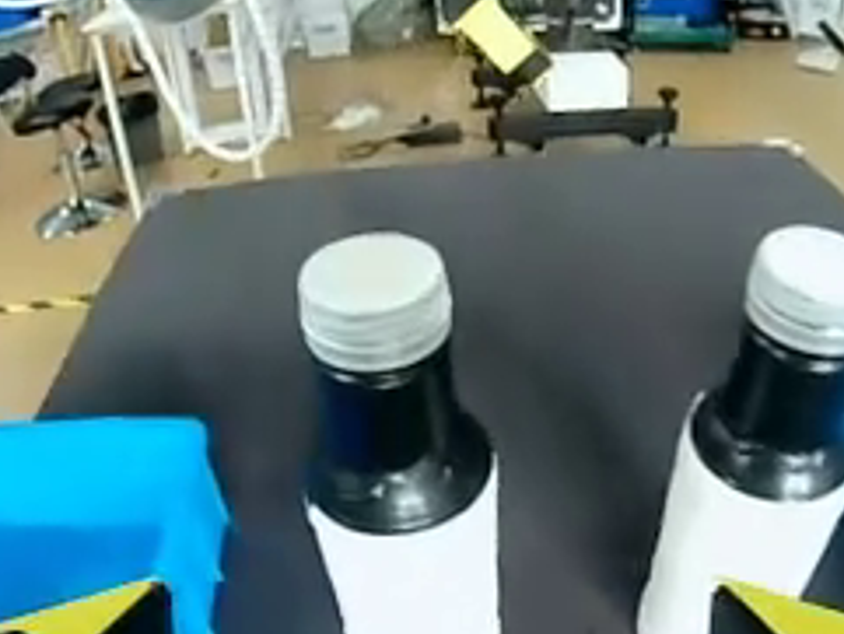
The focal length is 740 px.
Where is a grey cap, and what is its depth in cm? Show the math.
Pixel: (369, 288)
Opposite edges: (303, 315), (448, 291)
Size in the image = √((448 - 303)² + (315 - 291)²) = 147 px
Physical size ≈ 3.7 cm
Depth = focal length · physical size / size in the image = 740 · 3.7 / 147 = 18.6 cm
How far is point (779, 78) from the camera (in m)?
3.201
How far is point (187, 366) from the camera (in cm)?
47.8
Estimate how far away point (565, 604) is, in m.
0.326
